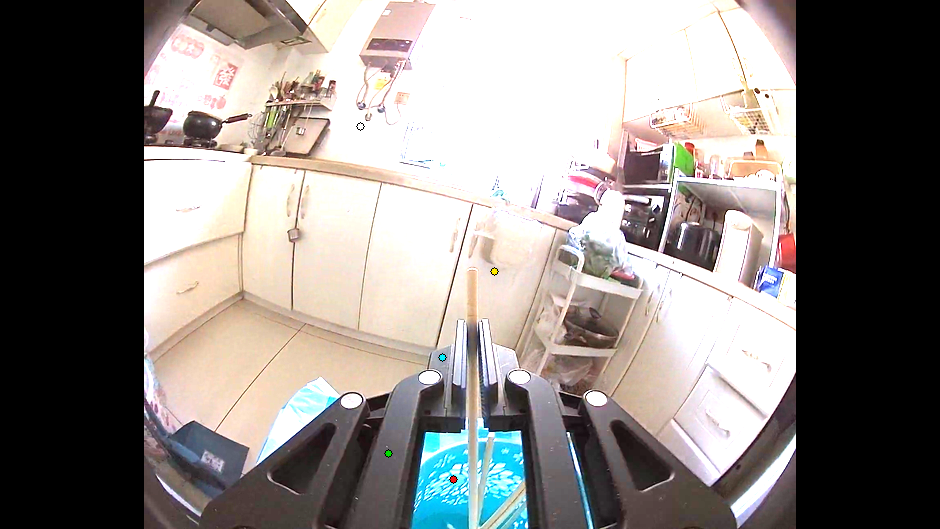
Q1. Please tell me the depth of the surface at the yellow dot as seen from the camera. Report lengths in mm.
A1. 1014 millimetres

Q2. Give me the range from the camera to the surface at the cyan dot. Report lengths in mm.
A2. 99 millimetres

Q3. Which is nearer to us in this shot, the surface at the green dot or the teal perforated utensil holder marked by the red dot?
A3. the surface at the green dot

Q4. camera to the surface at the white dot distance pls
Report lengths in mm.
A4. 1276 millimetres

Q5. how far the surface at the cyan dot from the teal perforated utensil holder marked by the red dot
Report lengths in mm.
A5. 124 millimetres

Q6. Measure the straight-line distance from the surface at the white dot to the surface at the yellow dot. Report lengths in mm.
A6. 1199 millimetres

